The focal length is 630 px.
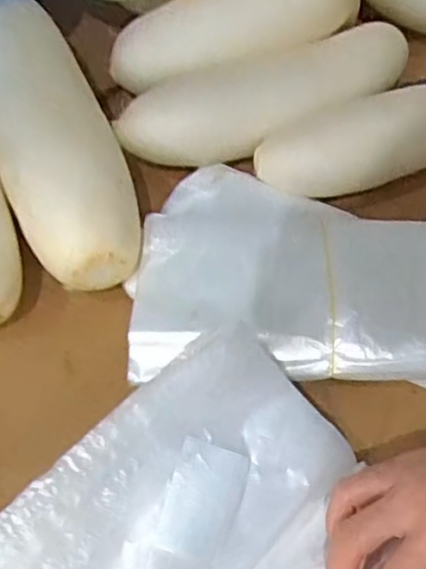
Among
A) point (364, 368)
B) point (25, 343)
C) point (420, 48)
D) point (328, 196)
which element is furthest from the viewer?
point (420, 48)

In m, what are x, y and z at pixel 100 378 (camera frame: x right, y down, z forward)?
(-0.071, 0.062, 0.413)

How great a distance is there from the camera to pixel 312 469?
1.132 ft

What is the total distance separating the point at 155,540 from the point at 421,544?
0.131 m

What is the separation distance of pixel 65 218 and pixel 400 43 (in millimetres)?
295

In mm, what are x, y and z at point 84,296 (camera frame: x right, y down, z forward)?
(-85, 11, 443)

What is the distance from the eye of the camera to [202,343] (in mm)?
356

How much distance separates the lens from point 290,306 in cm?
40.3

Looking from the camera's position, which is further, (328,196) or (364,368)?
(328,196)

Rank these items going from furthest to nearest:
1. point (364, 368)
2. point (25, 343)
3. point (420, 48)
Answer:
point (420, 48)
point (25, 343)
point (364, 368)

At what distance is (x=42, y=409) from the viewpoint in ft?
1.323

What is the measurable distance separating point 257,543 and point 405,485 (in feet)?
0.284

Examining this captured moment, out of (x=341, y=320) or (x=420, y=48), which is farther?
(x=420, y=48)

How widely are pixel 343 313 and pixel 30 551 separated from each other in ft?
0.732

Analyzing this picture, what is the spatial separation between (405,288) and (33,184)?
0.238 m

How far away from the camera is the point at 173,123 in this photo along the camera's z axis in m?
0.484

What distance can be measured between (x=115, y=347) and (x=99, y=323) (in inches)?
0.82

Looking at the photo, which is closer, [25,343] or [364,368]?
[364,368]

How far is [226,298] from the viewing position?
0.413 metres

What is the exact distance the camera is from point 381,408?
397 millimetres

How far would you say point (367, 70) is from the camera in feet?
1.616

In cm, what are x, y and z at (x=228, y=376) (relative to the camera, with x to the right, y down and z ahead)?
(0.9, 5.0, 34.0)

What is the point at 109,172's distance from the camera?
0.432 meters
